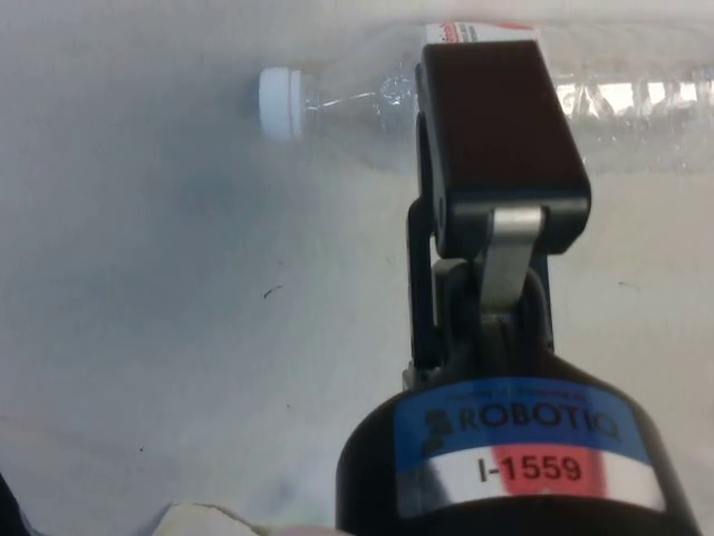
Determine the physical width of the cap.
1.8 centimeters
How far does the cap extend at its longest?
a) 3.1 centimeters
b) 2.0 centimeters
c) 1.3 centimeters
a
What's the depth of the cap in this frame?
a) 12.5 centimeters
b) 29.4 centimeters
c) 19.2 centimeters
b
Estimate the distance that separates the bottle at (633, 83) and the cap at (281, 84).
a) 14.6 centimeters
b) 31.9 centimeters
a
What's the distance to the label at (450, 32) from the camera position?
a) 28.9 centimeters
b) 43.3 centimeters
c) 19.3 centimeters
a
